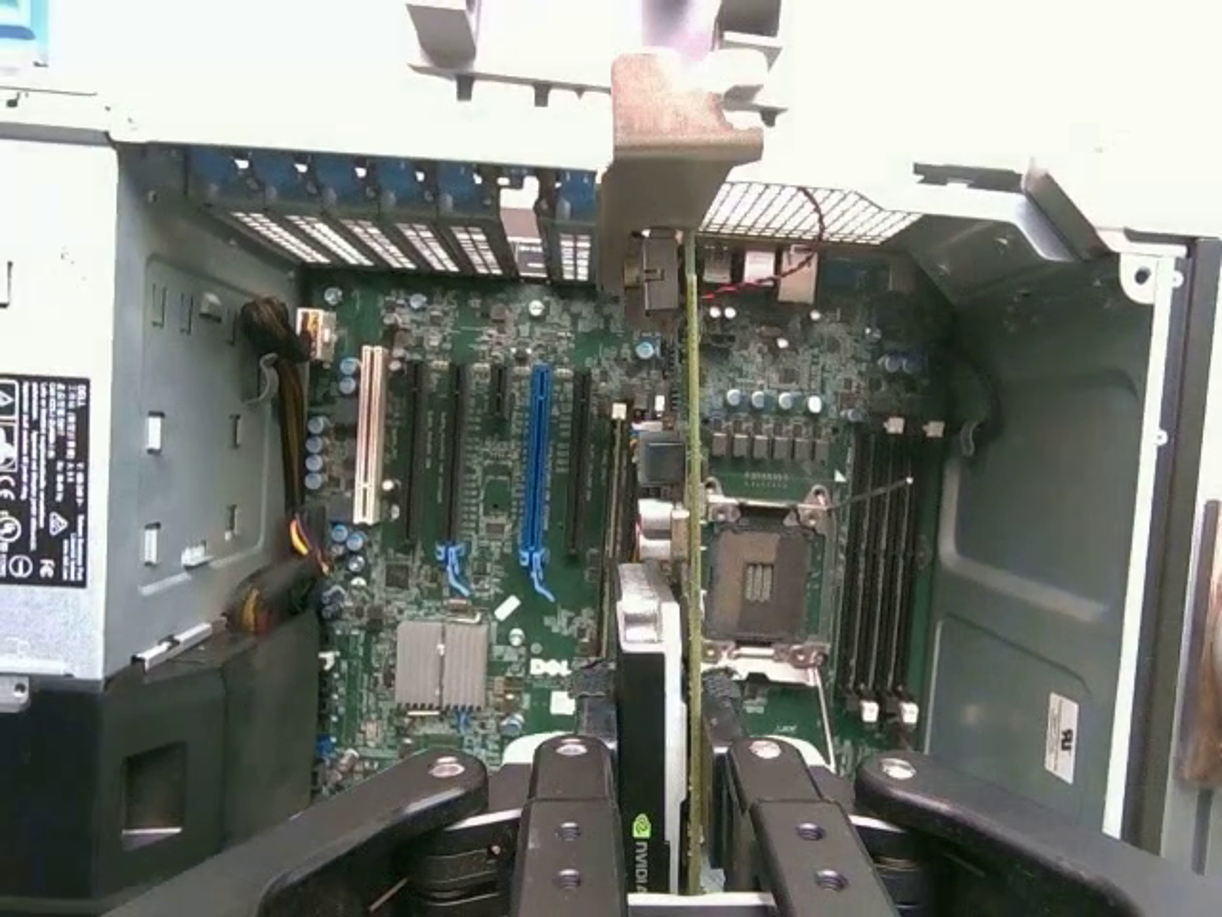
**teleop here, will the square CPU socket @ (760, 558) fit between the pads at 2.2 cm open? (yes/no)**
no

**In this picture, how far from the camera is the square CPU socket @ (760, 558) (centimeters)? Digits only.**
38.1

